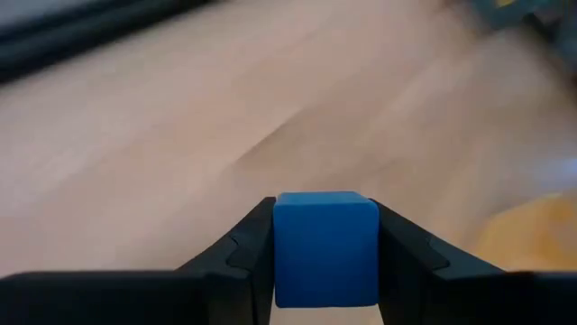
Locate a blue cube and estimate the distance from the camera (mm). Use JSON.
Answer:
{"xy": [325, 248], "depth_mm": 82}

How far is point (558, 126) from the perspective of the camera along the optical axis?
1.283 feet

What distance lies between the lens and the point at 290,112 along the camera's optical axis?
0.228m

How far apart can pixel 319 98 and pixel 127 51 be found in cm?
14.4

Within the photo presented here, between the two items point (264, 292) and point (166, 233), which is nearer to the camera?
point (264, 292)

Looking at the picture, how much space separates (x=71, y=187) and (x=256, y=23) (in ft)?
0.598

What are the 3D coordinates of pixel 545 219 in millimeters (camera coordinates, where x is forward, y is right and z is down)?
(243, 214, 45)

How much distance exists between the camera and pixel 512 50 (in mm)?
417

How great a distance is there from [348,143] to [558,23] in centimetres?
49.7

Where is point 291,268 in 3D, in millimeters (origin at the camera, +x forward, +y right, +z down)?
(82, 0, 29)

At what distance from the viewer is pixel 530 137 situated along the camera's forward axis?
35.5 cm

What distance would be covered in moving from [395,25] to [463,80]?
0.105 metres

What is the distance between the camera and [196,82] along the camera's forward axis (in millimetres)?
206

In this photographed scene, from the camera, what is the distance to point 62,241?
0.146 metres

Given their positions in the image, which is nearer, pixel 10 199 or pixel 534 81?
pixel 10 199

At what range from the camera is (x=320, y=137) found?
9.11 inches

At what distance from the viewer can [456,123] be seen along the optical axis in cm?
30.7

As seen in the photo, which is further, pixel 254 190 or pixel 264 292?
pixel 254 190
